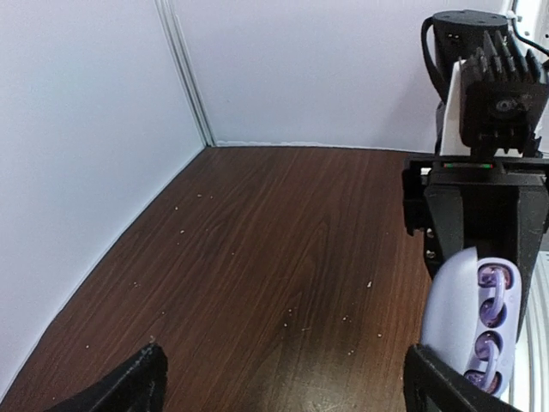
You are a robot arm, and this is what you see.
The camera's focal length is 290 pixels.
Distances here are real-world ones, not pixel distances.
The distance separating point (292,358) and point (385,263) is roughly 0.186 metres.
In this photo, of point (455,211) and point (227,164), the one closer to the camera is point (455,211).
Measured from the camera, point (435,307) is 0.091 metres away.
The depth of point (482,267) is 0.103 metres.
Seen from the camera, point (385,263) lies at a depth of 0.394 metres.
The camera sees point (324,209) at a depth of 0.508 metres.
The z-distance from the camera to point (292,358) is 0.317 metres.
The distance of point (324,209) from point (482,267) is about 0.406 metres.
